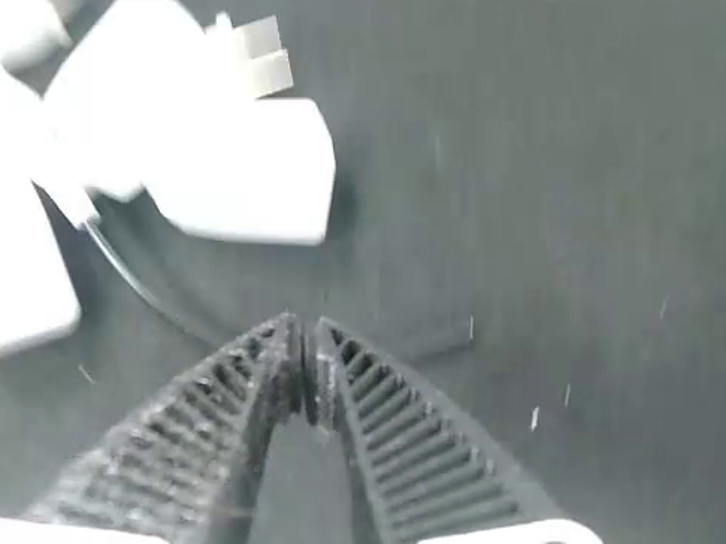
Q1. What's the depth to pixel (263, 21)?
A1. 8.4 inches.

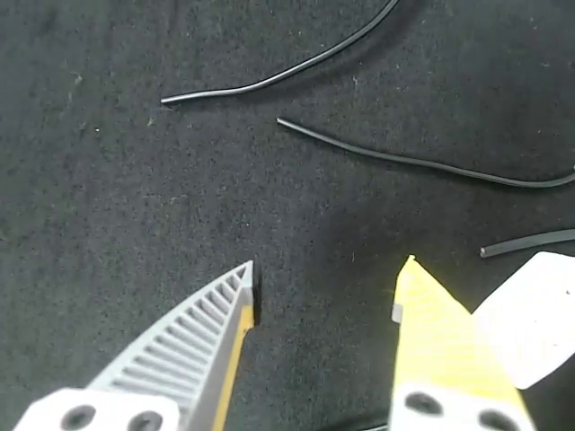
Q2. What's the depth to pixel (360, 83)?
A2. 6.8 inches.

